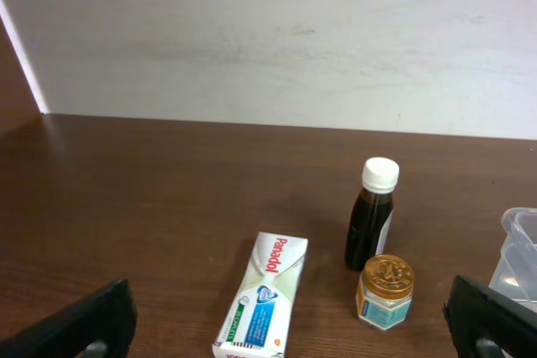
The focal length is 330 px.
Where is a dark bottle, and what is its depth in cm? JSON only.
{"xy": [371, 213], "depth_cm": 29.3}
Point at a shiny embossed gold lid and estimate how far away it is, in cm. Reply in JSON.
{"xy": [387, 273], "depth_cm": 26.2}
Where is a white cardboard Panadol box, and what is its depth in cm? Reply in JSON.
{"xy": [252, 335], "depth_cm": 23.5}
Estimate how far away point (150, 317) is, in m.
0.280
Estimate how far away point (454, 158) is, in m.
0.544
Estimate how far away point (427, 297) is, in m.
0.304
